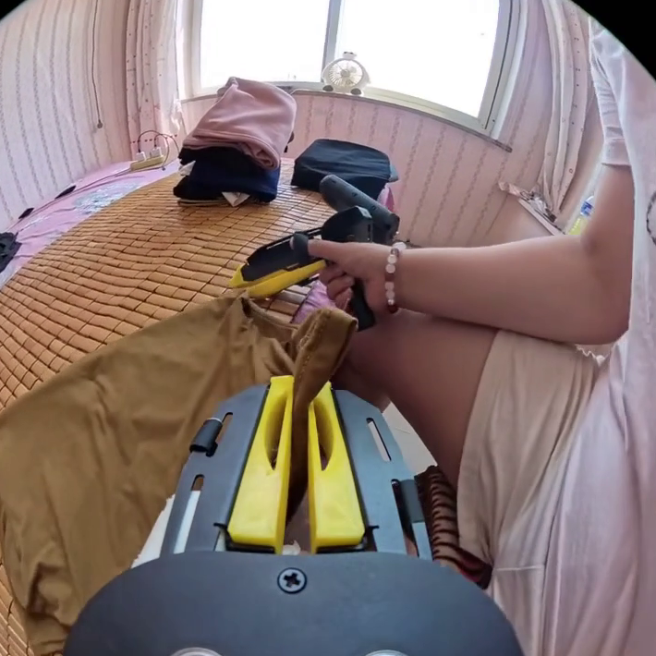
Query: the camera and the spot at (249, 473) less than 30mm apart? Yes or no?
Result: No
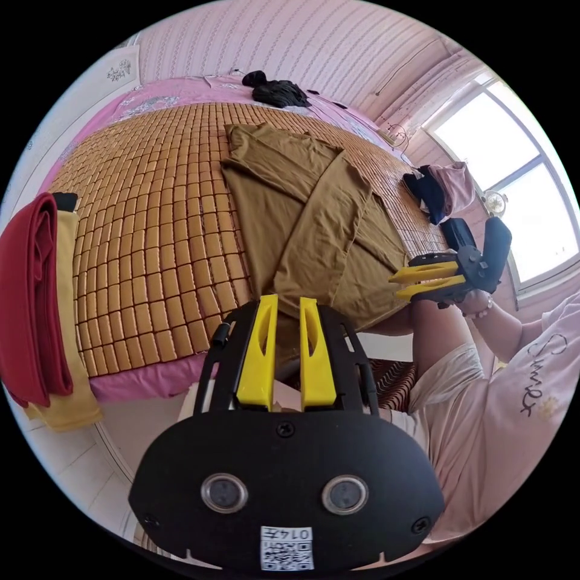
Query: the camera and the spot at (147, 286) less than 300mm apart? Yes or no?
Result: Yes
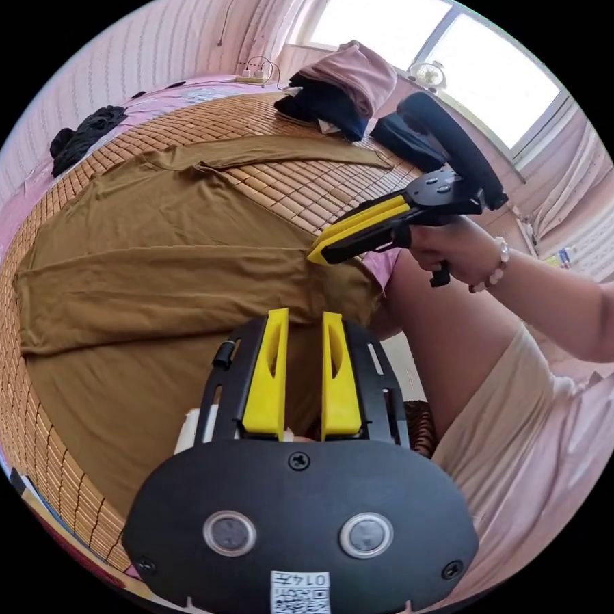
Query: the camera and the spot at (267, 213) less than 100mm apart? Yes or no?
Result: No
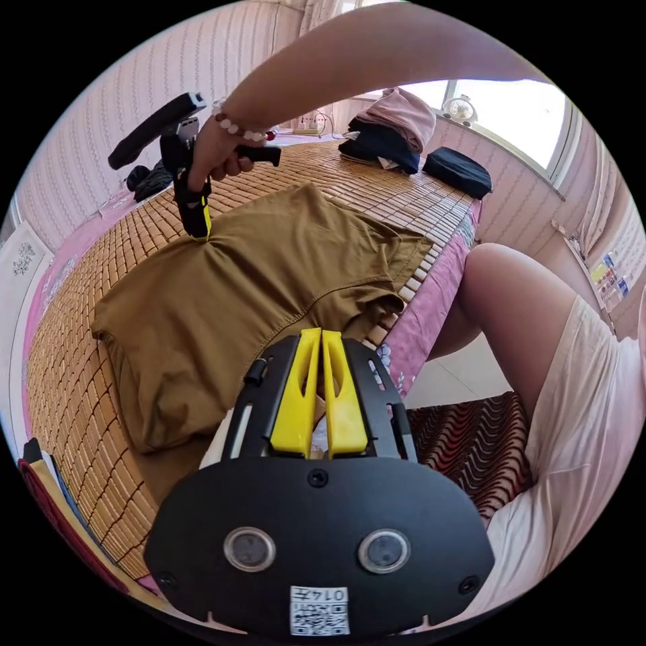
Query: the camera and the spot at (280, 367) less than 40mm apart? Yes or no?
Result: No
